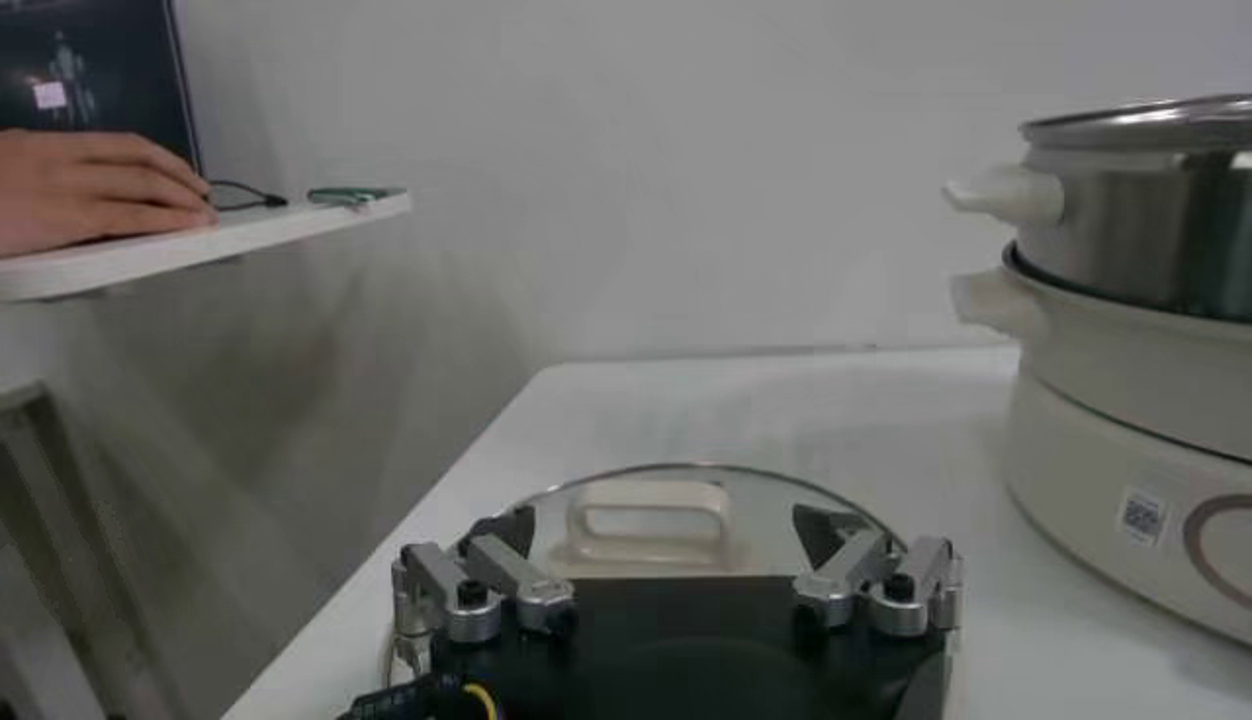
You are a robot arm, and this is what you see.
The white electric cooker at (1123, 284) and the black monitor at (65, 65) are 34.3 inches apart.
